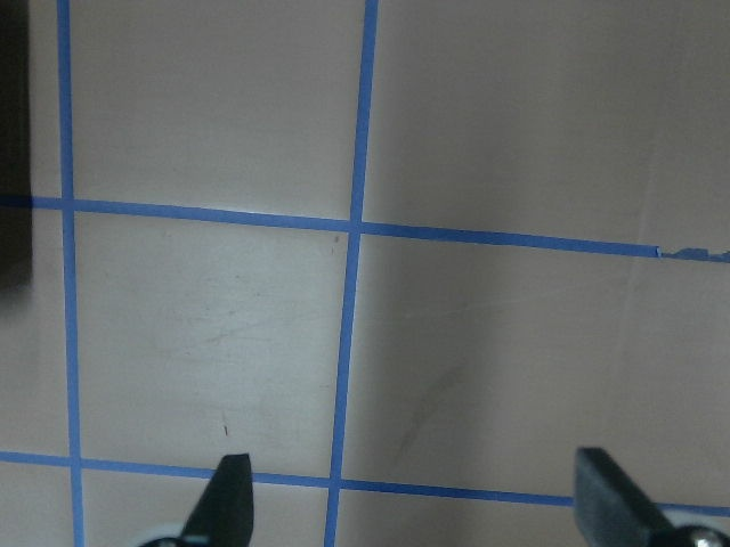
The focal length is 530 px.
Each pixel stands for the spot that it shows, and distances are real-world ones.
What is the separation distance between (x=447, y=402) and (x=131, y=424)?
28.1cm

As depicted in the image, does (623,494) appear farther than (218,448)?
No

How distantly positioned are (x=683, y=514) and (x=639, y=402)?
0.406ft

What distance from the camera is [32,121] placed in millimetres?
416

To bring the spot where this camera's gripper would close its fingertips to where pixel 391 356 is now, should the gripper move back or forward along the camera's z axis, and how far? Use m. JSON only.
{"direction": "forward", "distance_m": 0.295}

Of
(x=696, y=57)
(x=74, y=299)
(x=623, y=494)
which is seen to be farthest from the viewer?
(x=74, y=299)

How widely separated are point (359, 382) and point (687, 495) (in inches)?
12.68

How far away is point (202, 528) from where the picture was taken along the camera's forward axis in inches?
4.36

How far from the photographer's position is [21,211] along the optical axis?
16.95 inches

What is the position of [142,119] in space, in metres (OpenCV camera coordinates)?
(-0.180, -0.121, 0.415)

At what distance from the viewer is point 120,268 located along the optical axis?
440 millimetres

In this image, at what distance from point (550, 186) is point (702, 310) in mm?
173

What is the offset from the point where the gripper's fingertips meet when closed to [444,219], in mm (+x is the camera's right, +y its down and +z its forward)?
(49, -102, 271)

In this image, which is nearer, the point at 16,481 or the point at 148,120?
the point at 148,120

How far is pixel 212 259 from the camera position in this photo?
1.437 ft

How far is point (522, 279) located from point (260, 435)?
26.7cm

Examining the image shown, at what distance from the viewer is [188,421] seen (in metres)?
0.468

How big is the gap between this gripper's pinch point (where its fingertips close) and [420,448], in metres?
0.330

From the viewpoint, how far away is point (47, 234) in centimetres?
43.4

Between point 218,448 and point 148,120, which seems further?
point 218,448

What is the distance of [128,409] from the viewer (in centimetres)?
46.6

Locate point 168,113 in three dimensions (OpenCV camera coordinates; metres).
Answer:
(-0.158, -0.125, 0.414)

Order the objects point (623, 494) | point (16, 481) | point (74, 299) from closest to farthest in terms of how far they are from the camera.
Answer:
point (623, 494), point (74, 299), point (16, 481)

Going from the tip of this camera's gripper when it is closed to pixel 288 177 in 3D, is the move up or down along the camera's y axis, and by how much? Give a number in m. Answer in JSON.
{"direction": "up", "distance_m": 0.135}

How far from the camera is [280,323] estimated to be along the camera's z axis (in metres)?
0.449

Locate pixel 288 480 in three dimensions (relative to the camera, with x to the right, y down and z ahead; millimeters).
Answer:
(-75, 190, 481)

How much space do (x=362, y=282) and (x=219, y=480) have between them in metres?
0.318
